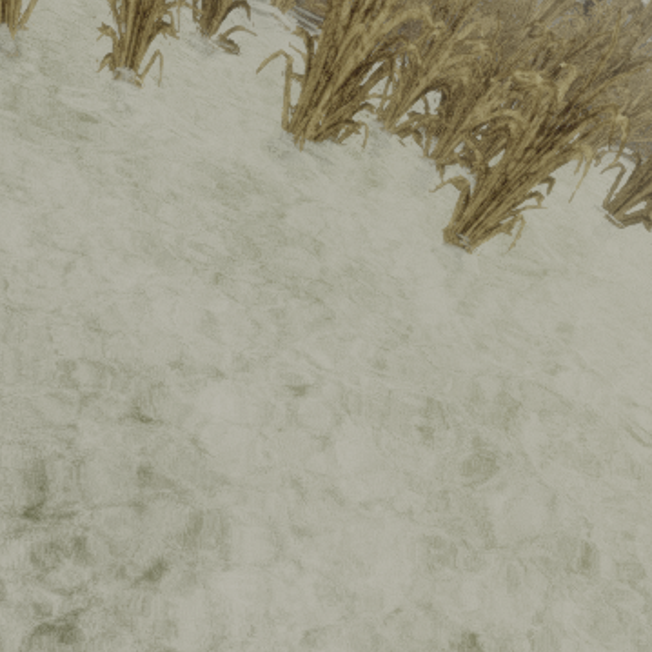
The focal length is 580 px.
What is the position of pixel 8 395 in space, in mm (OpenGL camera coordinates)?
(-1680, -364, -2872)

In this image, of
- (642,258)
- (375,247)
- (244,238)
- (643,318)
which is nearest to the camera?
(244,238)

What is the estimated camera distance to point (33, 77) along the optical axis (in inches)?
181

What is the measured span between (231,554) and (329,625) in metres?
0.65

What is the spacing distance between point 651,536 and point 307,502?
3.01 m

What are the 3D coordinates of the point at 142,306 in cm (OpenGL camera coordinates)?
(-119, 11, -370)

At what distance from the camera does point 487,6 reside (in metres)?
8.08

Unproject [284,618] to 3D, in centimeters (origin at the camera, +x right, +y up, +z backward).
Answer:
(-22, -153, -283)

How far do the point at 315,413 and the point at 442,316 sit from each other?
1842mm

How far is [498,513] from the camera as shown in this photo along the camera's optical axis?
160 inches

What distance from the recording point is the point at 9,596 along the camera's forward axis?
2273 mm

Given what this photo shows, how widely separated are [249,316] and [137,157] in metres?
1.62

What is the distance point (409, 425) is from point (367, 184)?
9.02 feet

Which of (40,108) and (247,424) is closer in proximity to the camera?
(247,424)

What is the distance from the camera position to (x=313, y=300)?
4548 millimetres

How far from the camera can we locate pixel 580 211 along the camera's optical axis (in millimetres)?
7990

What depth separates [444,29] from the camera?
5.32 meters

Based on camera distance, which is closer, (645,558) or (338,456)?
(338,456)

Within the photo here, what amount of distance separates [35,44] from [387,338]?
3685 millimetres

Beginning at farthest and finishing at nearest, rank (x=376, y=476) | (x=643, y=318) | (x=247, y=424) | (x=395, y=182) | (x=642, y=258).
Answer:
(x=642, y=258) > (x=643, y=318) > (x=395, y=182) > (x=376, y=476) > (x=247, y=424)

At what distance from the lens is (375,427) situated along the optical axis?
401cm

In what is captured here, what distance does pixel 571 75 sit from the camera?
186 inches

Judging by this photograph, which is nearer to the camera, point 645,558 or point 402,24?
point 645,558
